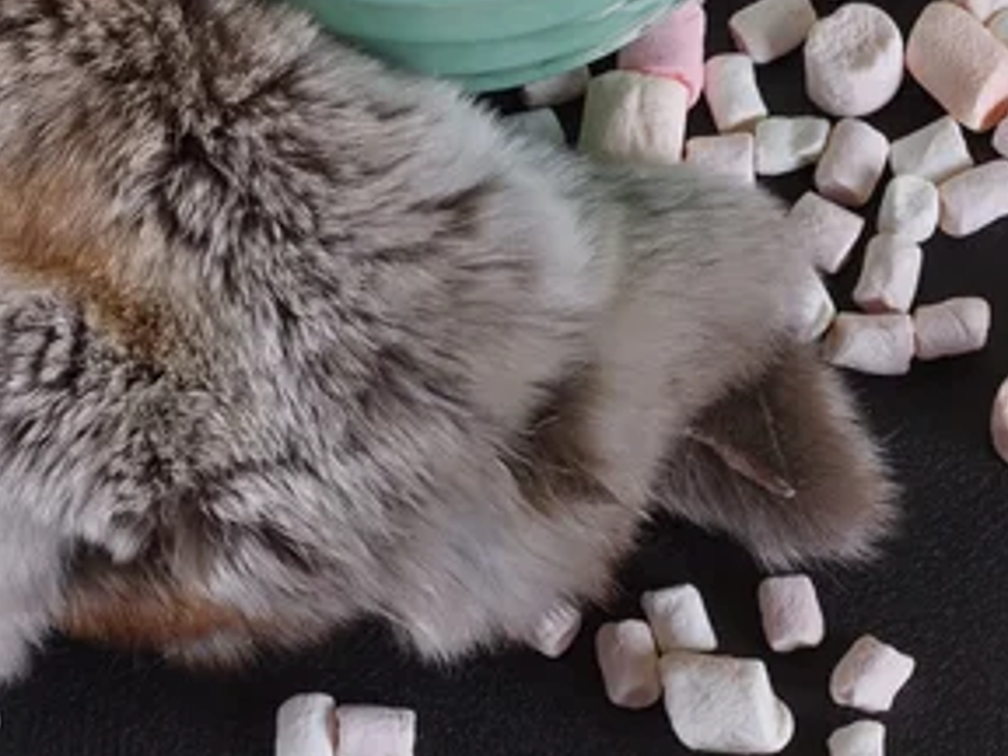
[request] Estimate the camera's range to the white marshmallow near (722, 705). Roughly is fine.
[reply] It's about 0.56 meters away.
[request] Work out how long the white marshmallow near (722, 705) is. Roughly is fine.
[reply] It measures roughly 0.02 meters.
